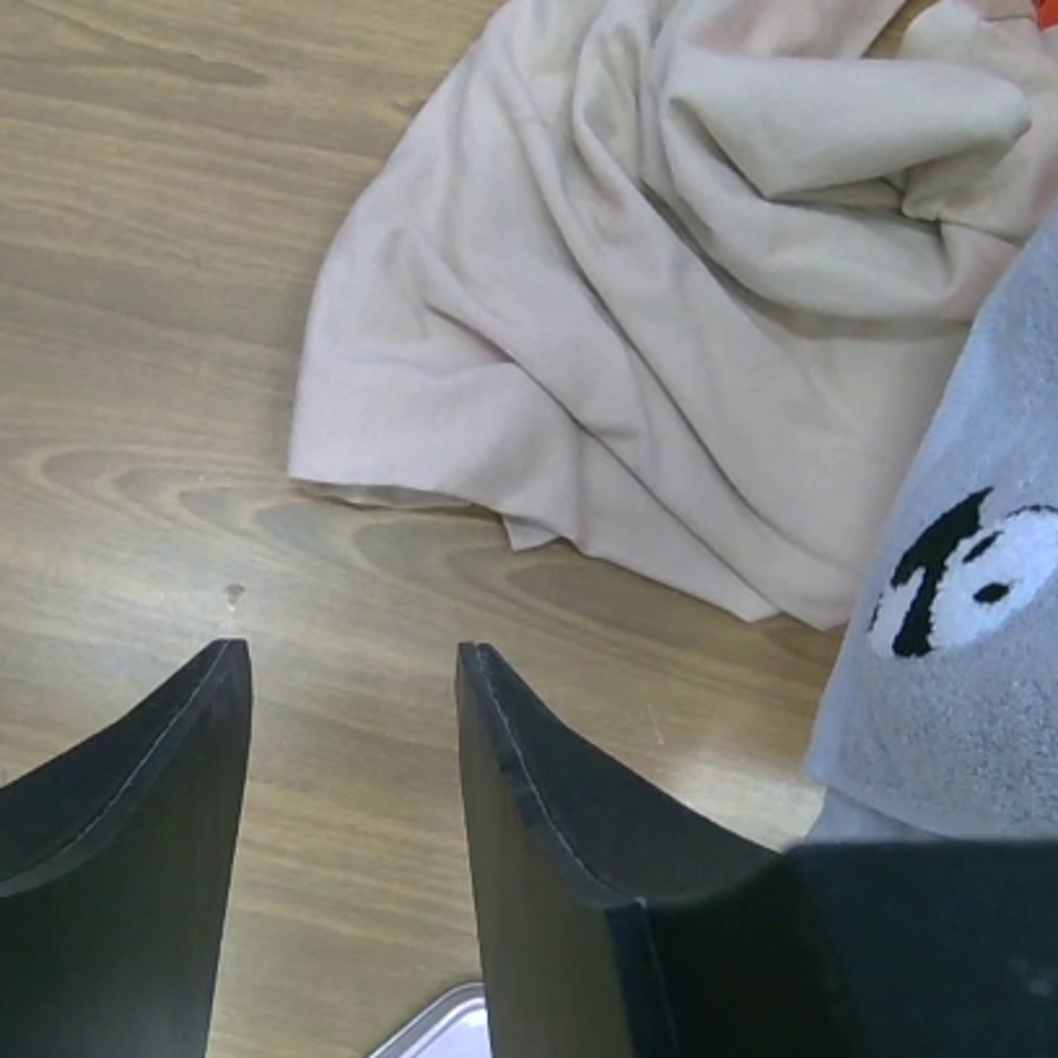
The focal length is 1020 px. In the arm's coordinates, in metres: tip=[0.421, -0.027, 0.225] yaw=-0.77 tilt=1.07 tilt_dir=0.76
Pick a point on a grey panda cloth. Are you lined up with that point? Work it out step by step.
Grey panda cloth: at (1022, 683)
Spot straight below the gripper: (329, 705)
Offset right in the picture: about 0.122 m
Offset up in the picture: about -0.001 m
Picture right, in the arm's axes = (cos(yaw), sin(yaw)) = (cos(-0.77), sin(-0.77)) = (0.718, -0.696)
Picture up, in the arm's axes = (-sin(yaw), cos(yaw)) = (0.696, 0.718)
Move = offset right * picture right + offset up * picture up = 0.122 * (0.718, -0.696) + (-0.001) * (0.696, 0.718) = (0.087, -0.086) m
Target = tip + move = (0.421, -0.027) + (0.087, -0.086) = (0.508, -0.113) m
Distance to move = sqrt(0.087^2 + (-0.086)^2) = 0.122 m
Lined up (within 0.02 m)? 0.122 >= 0.02, so no
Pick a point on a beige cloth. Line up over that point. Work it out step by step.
Beige cloth: at (654, 286)
Spot straight below the gripper: (329, 705)
Offset right in the picture: about 0.108 m
Offset up in the picture: about 0.141 m
Picture right, in the arm's axes = (cos(yaw), sin(yaw)) = (cos(-0.77), sin(-0.77)) = (0.718, -0.696)
Picture up, in the arm's axes = (-sin(yaw), cos(yaw)) = (0.696, 0.718)
Move = offset right * picture right + offset up * picture up = 0.108 * (0.718, -0.696) + 0.141 * (0.696, 0.718) = (0.176, 0.026) m
Target = tip + move = (0.421, -0.027) + (0.176, 0.026) = (0.597, -0.001) m
Distance to move = sqrt(0.176^2 + 0.026^2) = 0.178 m
Lined up already (within 0.02 m)? 0.178 >= 0.02, so no
